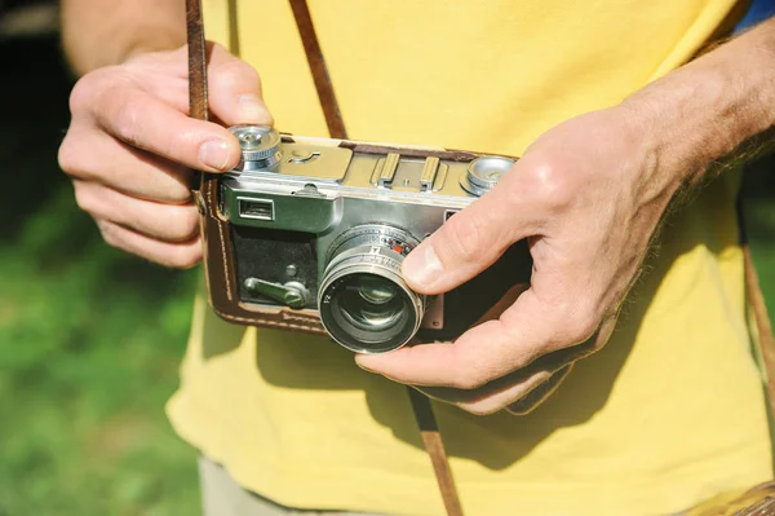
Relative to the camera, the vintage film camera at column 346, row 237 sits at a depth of 55.9 centimeters.
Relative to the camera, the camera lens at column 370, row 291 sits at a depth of 56.5 centimeters.
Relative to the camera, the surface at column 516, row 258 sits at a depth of 55.6 centimeters.
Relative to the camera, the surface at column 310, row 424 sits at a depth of 61.1 centimeters.
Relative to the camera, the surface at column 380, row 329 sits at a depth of 56.3 centimeters.
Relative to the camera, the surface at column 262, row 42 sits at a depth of 58.8 centimeters.
